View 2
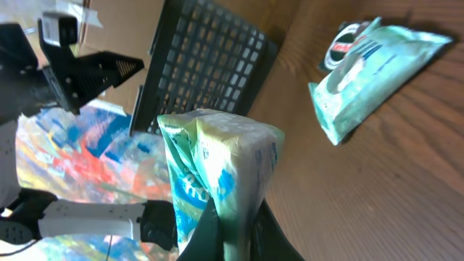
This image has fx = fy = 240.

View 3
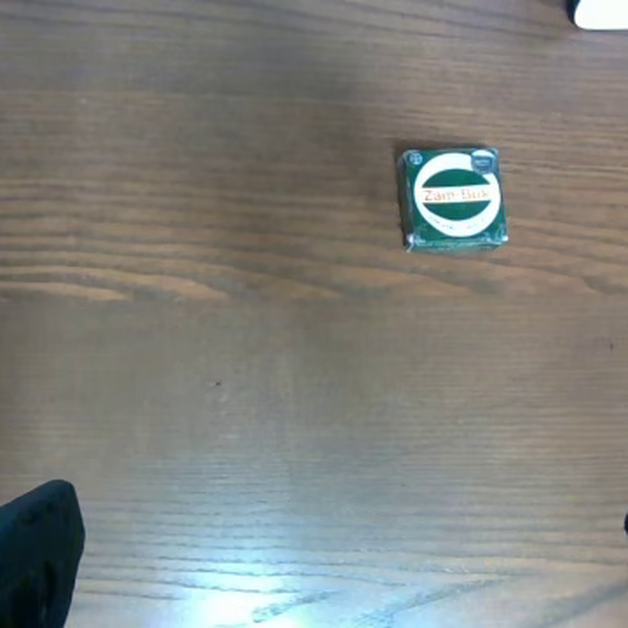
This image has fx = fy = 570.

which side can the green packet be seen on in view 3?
Right.
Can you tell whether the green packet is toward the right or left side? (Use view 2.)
Right.
